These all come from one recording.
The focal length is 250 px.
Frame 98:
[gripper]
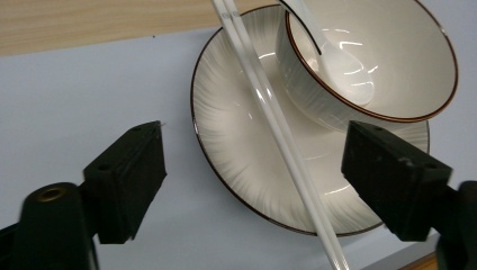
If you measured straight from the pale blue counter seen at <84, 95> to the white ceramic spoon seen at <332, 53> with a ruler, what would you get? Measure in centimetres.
19 cm.

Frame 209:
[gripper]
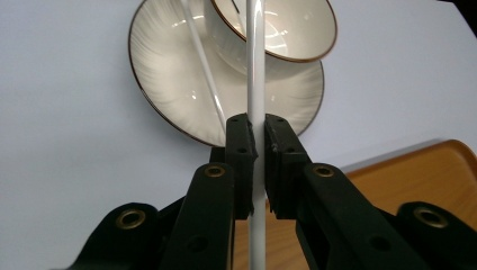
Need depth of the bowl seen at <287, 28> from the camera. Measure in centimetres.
23 cm.

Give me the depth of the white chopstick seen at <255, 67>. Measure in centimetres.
10 cm.

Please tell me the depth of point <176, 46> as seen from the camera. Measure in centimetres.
23 cm.

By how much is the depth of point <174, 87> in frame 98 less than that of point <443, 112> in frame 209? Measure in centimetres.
14 cm.

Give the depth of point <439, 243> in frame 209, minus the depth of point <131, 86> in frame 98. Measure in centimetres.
-14 cm.

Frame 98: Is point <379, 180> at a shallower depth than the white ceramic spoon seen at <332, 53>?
Yes.

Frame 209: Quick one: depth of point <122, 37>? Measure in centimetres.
22 cm.

